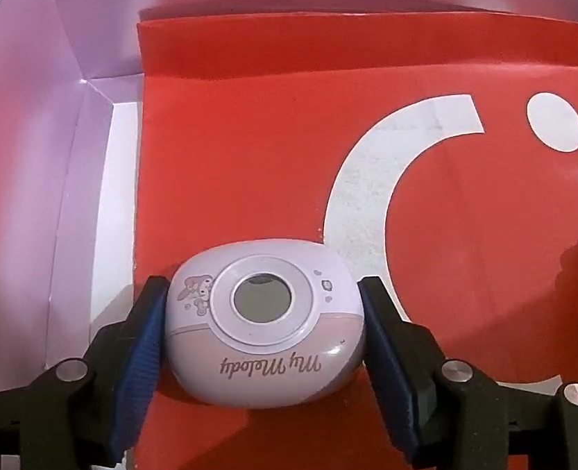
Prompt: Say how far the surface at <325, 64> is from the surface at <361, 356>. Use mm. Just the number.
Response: 115

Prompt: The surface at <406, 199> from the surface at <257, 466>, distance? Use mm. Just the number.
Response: 98

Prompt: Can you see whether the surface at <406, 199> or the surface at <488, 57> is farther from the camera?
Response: surface at <488, 57>

